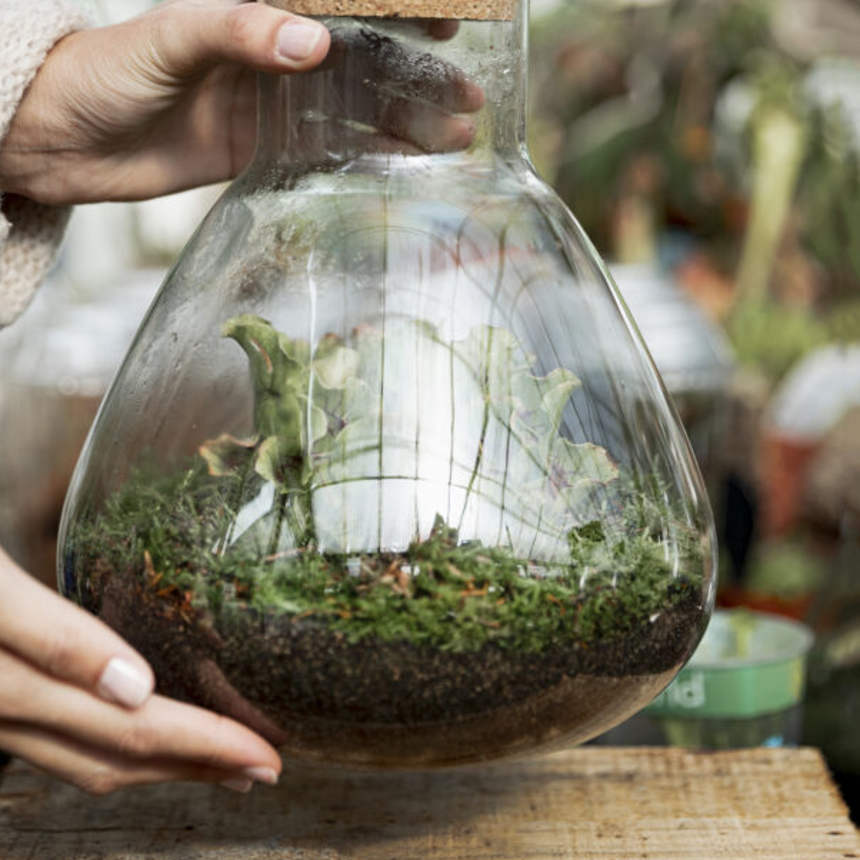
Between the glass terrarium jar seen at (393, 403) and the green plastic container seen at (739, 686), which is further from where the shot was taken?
The green plastic container is the more distant one.
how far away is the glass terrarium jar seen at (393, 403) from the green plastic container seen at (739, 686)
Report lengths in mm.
Approximately 300 millimeters.
